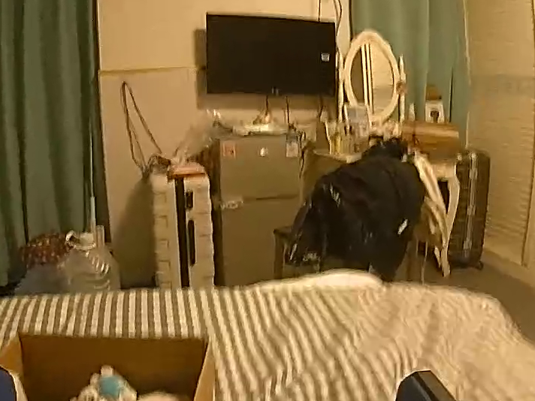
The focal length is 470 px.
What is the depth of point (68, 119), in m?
2.336
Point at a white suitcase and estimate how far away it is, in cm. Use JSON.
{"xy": [180, 198], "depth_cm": 206.2}
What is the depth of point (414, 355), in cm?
55.9
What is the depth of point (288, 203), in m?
2.229
